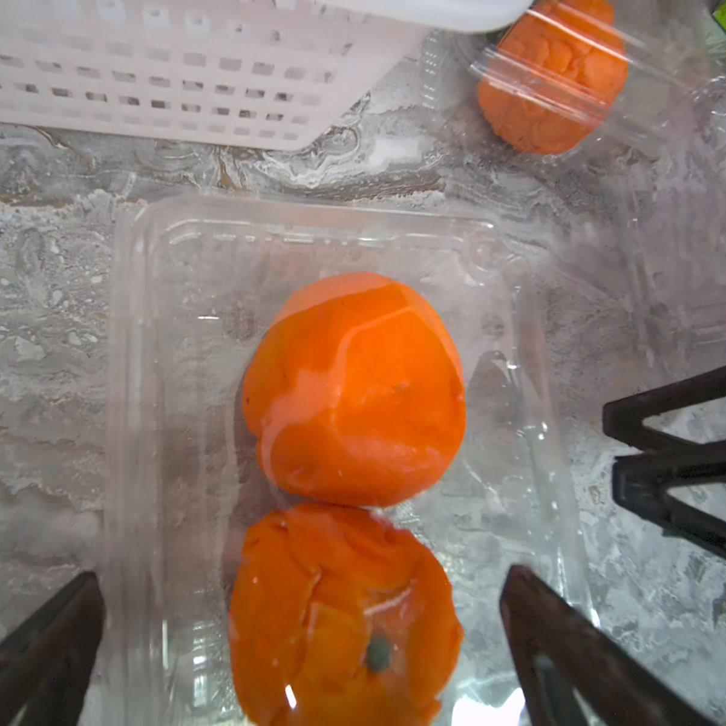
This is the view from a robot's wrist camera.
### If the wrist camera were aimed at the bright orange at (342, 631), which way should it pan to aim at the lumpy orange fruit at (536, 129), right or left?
right

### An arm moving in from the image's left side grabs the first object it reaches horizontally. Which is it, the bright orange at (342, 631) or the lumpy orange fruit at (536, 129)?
the bright orange

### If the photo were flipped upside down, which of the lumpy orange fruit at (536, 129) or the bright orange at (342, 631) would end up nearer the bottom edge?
the lumpy orange fruit

